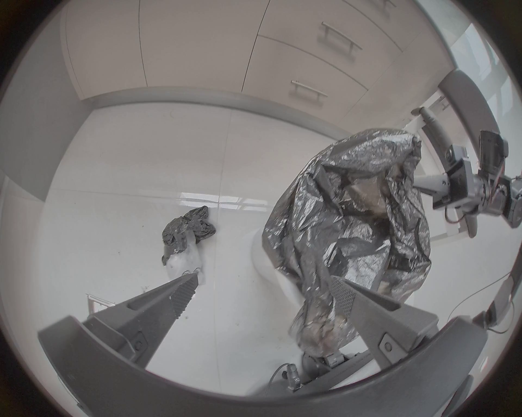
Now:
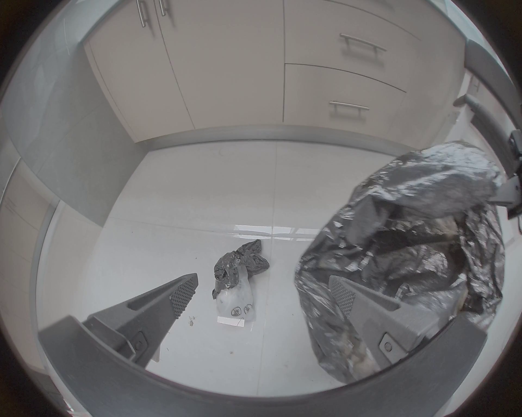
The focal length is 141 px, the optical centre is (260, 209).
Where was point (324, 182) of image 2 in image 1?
[272, 156]
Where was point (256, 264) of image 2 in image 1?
[203, 228]
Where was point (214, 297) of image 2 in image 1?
[164, 263]
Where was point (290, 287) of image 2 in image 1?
[236, 251]
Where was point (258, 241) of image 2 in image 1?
[205, 207]
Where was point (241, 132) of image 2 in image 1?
[196, 95]
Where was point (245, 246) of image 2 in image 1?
[192, 212]
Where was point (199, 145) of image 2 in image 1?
[149, 104]
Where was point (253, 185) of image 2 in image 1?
[202, 151]
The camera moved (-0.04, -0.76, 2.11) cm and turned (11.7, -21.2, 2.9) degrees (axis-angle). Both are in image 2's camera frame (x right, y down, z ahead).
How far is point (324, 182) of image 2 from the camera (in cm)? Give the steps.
In image 1: (272, 156)
Lens distortion: small
Corrected for the turn = (272, 156) rotated by (-11.7, 21.2, -2.9) degrees = (324, 182)
Disparity in x = 324 − 324 = 0 px, too small to triangulate
Depth by eye ≈ 47.8 cm
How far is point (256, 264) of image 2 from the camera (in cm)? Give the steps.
In image 1: (203, 228)
Lens distortion: small
Corrected for the turn = (203, 228) rotated by (-11.7, 21.2, -2.9) degrees = (259, 258)
Disparity in y = 258 − 264 = -6 px, too small to triangulate
Depth by eye ≈ 29.8 cm
